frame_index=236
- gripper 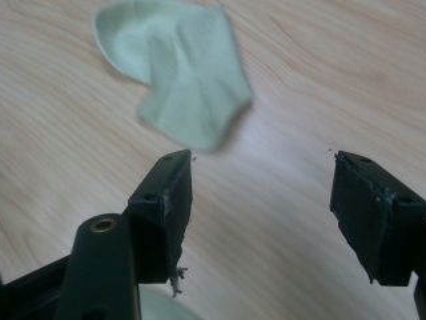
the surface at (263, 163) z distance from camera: 18cm
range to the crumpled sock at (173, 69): 22cm
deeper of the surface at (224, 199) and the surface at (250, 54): the surface at (250, 54)
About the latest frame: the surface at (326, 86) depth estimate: 20cm
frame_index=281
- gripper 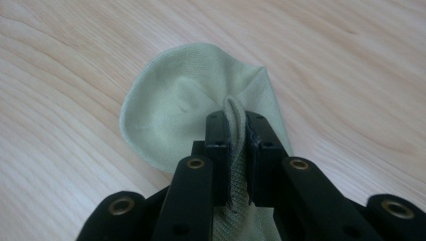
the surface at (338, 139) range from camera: 15cm
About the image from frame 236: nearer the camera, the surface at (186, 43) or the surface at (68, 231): the surface at (68, 231)
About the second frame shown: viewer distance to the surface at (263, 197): 8cm
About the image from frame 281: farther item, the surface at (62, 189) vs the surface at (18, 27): the surface at (18, 27)
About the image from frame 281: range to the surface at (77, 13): 17cm
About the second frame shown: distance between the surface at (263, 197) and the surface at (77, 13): 19cm
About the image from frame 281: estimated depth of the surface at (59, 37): 16cm
